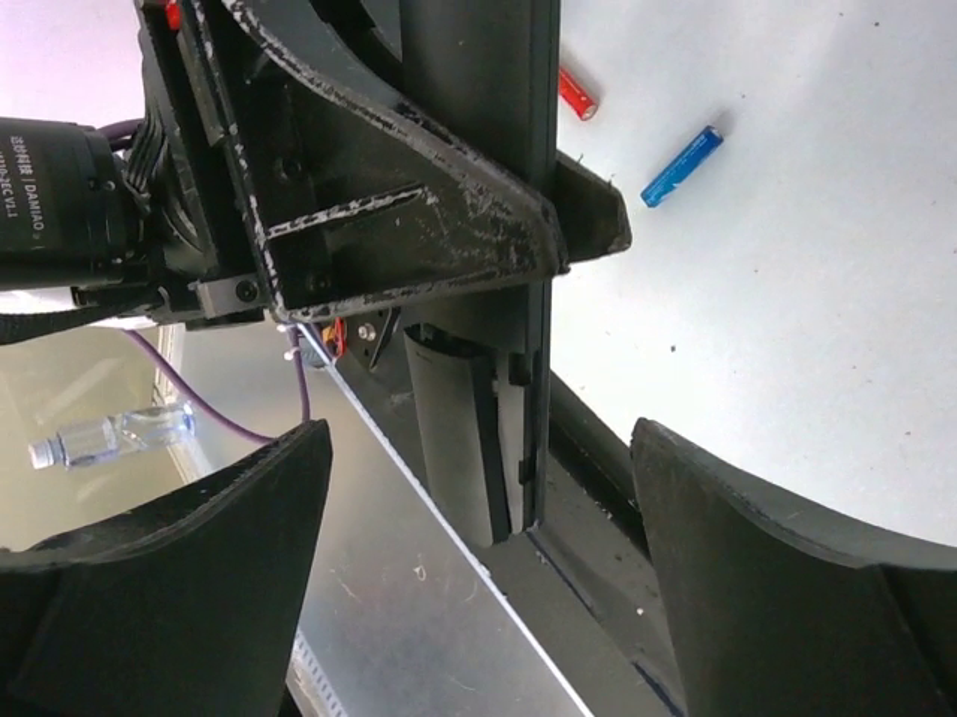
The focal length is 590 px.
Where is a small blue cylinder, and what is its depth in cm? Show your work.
Position in the image: (709, 141)
Edges: (645, 201), (717, 132)
Apparent size = √((717 - 645)² + (201 - 132)²) = 100 px
Real size ≈ 4.2 cm
Distance from the camera = focal length · real size / apparent size = 590 · 4.2 / 100 = 24.8 cm
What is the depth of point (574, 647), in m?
0.368
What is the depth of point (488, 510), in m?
0.152
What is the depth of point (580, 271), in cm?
32.3
